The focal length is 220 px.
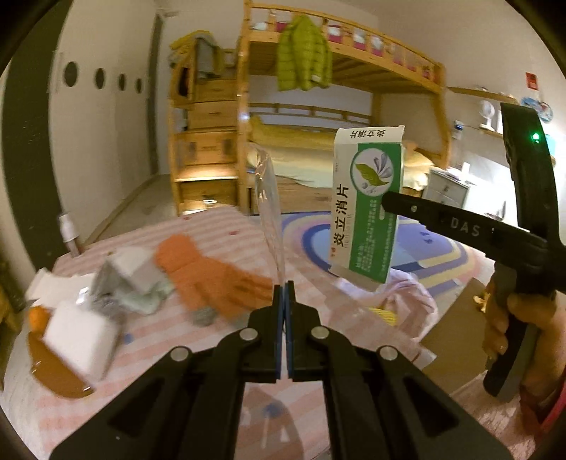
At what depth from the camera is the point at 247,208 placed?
1429mm

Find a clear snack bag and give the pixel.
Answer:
[270,212]

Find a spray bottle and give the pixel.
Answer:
[69,233]

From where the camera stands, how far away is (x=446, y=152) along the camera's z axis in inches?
61.10

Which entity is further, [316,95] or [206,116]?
[316,95]

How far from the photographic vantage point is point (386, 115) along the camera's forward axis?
2371 mm

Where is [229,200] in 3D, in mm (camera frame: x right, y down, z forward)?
(-375, -276, 1511)

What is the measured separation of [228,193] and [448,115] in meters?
2.224

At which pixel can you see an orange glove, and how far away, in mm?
(209, 272), 275 mm

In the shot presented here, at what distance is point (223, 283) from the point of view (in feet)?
0.862

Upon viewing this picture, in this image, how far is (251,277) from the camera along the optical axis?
0.278 meters

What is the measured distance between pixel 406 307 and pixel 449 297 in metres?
0.580

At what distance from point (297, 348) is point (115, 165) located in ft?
6.386

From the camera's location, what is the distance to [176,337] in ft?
0.652

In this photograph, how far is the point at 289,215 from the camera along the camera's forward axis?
1469 millimetres

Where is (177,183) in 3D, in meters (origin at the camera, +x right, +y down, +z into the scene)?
(-0.677, -0.358, 1.256)

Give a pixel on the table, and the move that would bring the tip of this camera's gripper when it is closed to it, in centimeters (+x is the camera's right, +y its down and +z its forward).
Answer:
(226,226), offset (-10.9, -6.0, 28.9)

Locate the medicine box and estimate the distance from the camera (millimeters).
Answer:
[368, 201], 196 millimeters

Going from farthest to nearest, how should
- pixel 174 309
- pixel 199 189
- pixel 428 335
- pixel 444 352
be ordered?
pixel 199 189 → pixel 428 335 → pixel 444 352 → pixel 174 309

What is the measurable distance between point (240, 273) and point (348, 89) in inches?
122.88

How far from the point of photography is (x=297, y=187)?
1.401 meters

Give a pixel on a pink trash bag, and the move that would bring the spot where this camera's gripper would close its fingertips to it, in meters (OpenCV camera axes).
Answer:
(406,301), offset (0.348, 0.138, 0.391)

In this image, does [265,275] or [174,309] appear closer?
[174,309]
